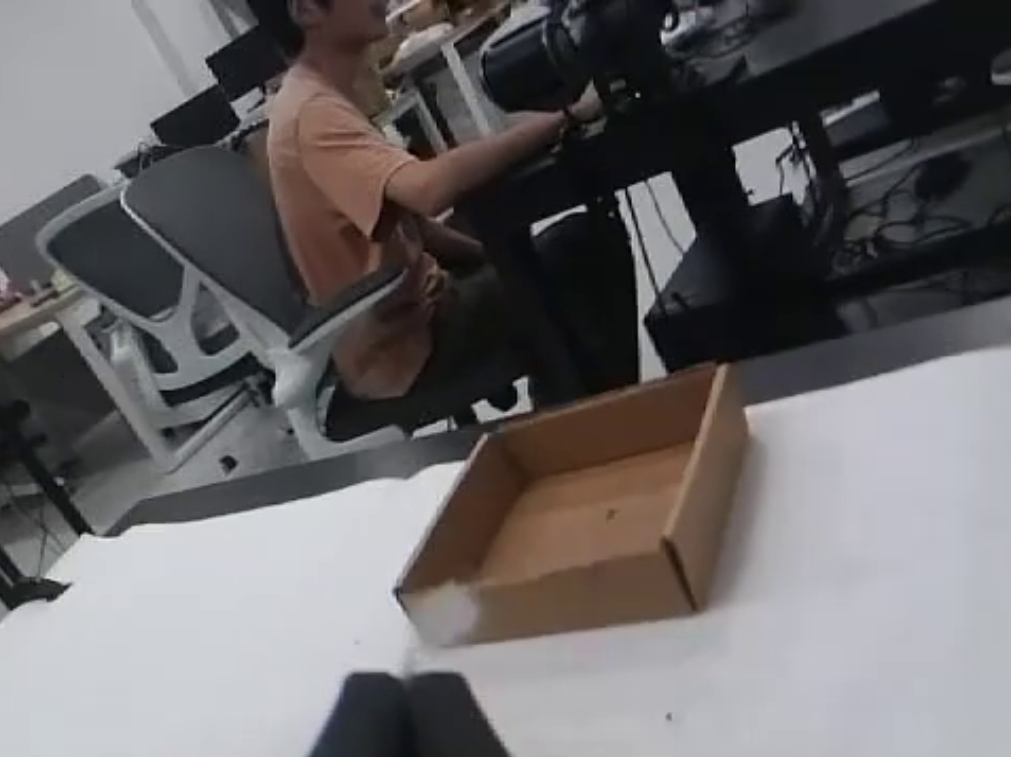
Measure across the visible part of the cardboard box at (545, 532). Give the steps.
Physical span ≈ 17.4 cm
Endpoints: (405, 573), (737, 478)
Apparent span = sqrt((737 - 405)^2 + (573 - 478)^2) = 345 px
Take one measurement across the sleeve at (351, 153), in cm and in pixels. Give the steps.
Physical span ≈ 13.3 cm
Endpoints: (322, 190), (373, 128)
Apparent span = sqrt((373 - 322)^2 + (190 - 128)^2) = 80 px
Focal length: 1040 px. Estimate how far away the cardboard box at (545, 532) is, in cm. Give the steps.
Depth = focal length * physical span / apparent span = 1040 * 17.4 / 345 = 52.5 cm
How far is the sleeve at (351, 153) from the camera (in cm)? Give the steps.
Depth = focal length * physical span / apparent span = 1040 * 13.3 / 80 = 172.9 cm
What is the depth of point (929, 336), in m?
0.560
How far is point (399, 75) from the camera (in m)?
5.247
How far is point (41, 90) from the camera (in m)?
5.120
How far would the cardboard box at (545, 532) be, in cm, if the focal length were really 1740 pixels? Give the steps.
Depth = focal length * physical span / apparent span = 1740 * 17.4 / 345 = 87.8 cm
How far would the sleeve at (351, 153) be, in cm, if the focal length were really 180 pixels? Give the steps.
Depth = focal length * physical span / apparent span = 180 * 13.3 / 80 = 29.9 cm
